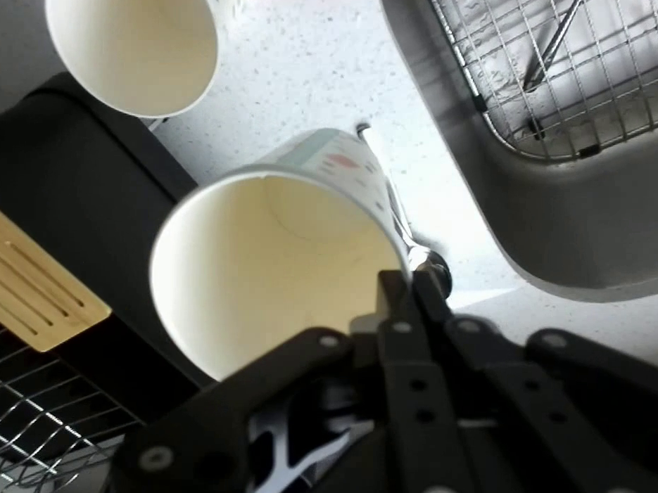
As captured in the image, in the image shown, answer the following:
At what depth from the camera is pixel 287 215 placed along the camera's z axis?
0.257m

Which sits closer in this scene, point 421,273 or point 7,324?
point 421,273

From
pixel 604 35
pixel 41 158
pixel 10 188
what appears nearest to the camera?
pixel 10 188

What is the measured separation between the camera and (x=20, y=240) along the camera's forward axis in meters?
0.232

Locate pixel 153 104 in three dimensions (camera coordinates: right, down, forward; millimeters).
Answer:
(-95, -77, 276)

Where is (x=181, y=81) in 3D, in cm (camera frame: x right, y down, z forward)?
(-8.3, -9.2, 28.7)

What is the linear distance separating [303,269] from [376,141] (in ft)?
0.588

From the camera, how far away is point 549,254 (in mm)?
511

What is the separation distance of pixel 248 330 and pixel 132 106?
150 millimetres

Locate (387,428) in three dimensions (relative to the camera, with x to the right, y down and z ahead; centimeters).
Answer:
(1.0, 3.1, 8.8)

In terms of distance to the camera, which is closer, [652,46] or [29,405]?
[29,405]

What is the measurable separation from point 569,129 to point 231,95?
0.414 m

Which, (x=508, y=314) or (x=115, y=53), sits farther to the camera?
(x=508, y=314)

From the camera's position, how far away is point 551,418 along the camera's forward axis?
0.295 ft

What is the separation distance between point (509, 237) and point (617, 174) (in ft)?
0.623

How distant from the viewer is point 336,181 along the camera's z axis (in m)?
0.153

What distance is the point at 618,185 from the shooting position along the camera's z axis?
570mm

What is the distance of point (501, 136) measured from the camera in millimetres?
611

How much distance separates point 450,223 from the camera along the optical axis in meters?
0.428

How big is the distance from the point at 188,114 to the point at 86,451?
0.389m

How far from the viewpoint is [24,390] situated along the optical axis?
19.42 inches

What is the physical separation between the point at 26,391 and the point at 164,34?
379 millimetres

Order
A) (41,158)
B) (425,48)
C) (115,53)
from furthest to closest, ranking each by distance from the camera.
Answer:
1. (425,48)
2. (115,53)
3. (41,158)
